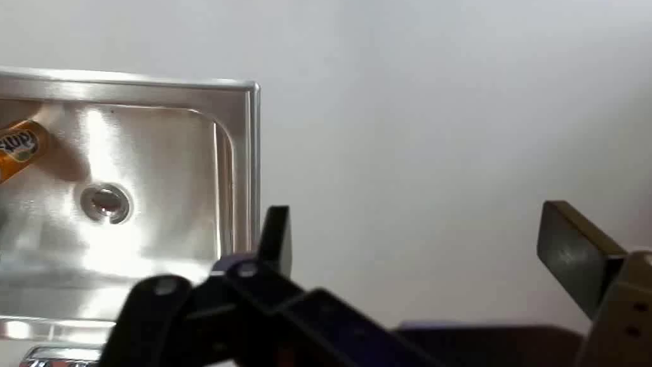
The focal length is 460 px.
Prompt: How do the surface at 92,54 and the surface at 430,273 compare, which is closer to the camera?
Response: The surface at 92,54.

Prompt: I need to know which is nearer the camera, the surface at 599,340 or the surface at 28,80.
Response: The surface at 599,340.

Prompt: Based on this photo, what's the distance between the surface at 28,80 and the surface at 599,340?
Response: Approximately 55.5 centimetres.

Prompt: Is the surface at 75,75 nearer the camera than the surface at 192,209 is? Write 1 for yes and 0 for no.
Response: 1

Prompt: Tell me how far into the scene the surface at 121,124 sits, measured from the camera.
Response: Approximately 62.4 centimetres.

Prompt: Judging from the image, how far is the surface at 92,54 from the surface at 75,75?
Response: Approximately 2.9 centimetres.

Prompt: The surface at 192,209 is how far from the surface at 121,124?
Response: Approximately 15.0 centimetres.

